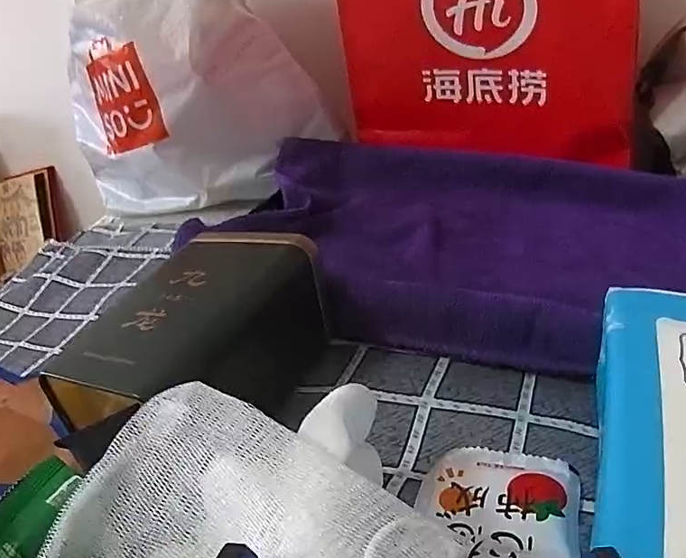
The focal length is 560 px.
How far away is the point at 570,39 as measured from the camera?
35.7 centimetres

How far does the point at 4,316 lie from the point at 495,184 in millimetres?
408

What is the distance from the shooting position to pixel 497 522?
0.566 feet

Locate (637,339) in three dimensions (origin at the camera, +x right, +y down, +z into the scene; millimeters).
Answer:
(101, 17, 173)

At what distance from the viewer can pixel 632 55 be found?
1.135ft

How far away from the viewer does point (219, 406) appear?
15.9 centimetres

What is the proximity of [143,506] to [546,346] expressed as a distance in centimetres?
18.0

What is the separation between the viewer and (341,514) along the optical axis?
0.12 meters

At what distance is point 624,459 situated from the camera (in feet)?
0.43

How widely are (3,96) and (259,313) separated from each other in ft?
2.70

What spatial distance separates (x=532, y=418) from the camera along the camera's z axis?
0.730 ft

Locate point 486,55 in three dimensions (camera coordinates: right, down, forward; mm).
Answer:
(100, -174, 391)

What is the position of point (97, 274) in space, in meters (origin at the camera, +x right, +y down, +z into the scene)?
(-0.202, -0.012, 0.430)

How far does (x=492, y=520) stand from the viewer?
17.3 cm

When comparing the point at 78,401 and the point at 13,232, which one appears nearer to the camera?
the point at 78,401

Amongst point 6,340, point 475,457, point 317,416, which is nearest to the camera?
point 317,416

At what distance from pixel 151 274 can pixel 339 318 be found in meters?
0.10

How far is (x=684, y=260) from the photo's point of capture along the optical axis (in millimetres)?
313

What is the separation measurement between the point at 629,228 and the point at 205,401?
0.32m

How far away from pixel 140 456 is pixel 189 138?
33.9 cm

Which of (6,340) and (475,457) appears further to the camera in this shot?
(6,340)

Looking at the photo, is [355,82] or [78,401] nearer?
[78,401]

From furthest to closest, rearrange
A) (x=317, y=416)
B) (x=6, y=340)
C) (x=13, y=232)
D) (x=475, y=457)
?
(x=13, y=232) → (x=6, y=340) → (x=475, y=457) → (x=317, y=416)
